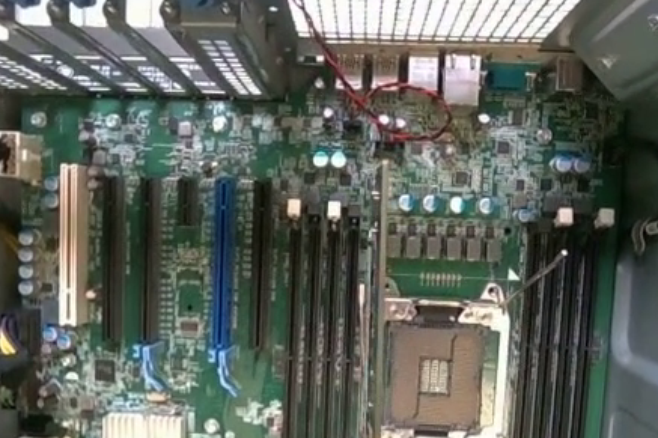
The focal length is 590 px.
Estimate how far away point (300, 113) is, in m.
0.315
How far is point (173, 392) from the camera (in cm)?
33.1
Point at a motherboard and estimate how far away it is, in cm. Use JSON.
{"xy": [267, 285], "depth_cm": 31.7}
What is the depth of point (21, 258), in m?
0.321
